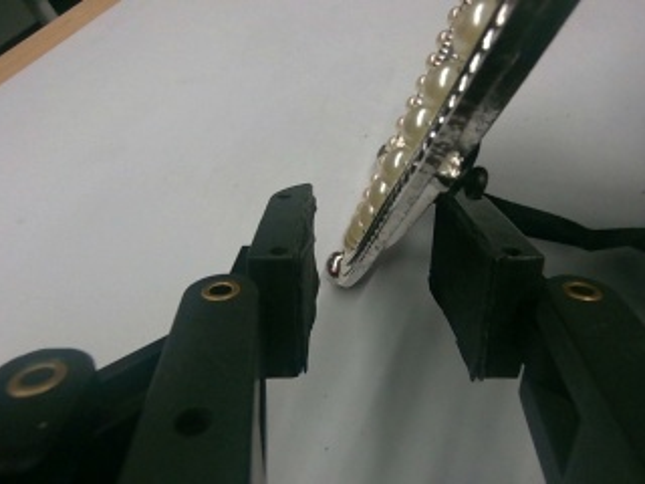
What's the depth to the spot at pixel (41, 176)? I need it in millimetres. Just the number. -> 231
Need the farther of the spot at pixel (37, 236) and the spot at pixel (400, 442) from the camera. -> spot at pixel (37, 236)
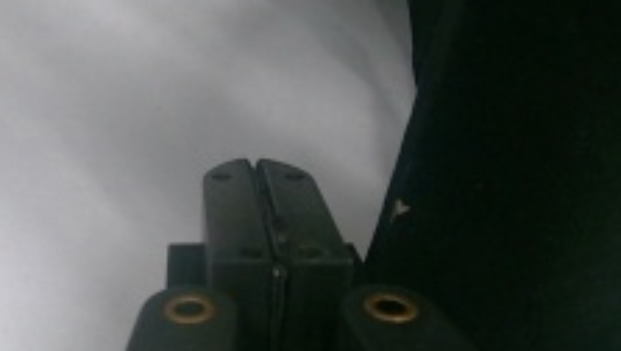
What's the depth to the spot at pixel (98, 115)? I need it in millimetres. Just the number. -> 131
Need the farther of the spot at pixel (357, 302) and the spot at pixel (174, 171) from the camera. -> spot at pixel (174, 171)
